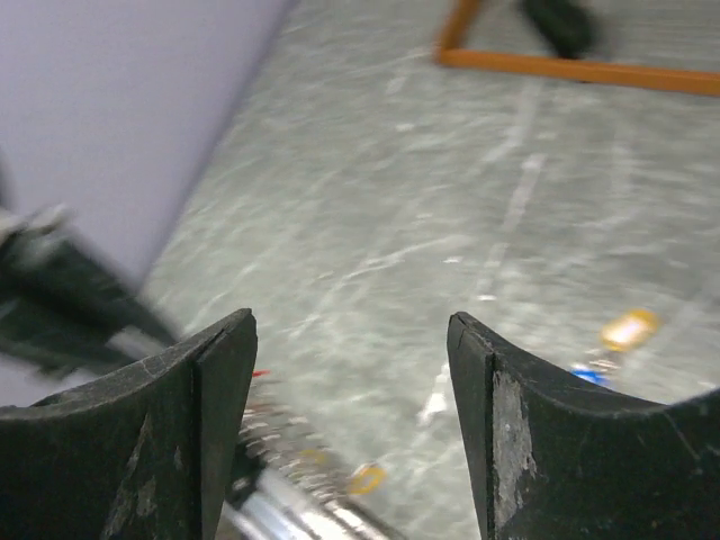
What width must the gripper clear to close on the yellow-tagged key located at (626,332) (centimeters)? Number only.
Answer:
3
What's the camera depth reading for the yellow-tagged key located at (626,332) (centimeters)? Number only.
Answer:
41
